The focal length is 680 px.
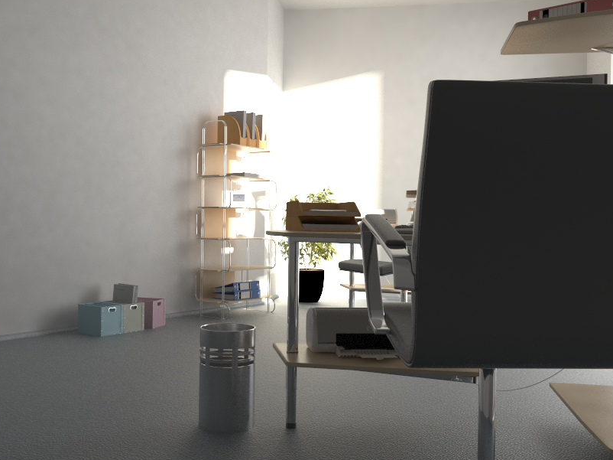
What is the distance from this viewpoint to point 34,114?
435 cm

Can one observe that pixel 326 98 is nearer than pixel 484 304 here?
No

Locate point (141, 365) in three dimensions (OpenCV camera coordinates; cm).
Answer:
(-87, 71, 355)

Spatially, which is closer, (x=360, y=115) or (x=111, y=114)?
(x=111, y=114)

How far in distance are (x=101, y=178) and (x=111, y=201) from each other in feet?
0.61

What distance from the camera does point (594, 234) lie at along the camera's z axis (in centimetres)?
143

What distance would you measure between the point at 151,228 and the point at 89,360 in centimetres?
172

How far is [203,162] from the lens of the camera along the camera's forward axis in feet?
17.9

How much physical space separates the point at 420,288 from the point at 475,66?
5.86 metres

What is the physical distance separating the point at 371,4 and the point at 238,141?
8.01 ft

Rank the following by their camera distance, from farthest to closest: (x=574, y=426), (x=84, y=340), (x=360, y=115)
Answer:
(x=360, y=115), (x=84, y=340), (x=574, y=426)

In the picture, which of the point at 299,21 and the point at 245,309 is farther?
the point at 299,21

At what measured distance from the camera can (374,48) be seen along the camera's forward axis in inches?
274

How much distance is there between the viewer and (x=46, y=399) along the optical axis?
283cm

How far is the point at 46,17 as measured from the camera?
4.40m

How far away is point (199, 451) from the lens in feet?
7.34

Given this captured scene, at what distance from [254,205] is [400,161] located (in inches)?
65.9

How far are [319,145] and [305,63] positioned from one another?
2.88ft

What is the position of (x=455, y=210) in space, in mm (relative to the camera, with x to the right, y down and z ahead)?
(304, -39, 1395)

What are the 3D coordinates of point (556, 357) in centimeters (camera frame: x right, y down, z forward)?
(53, 27, 146)

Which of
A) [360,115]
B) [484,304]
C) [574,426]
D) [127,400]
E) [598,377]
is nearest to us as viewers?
[484,304]

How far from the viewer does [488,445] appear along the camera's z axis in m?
1.66

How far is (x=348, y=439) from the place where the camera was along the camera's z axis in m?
2.41
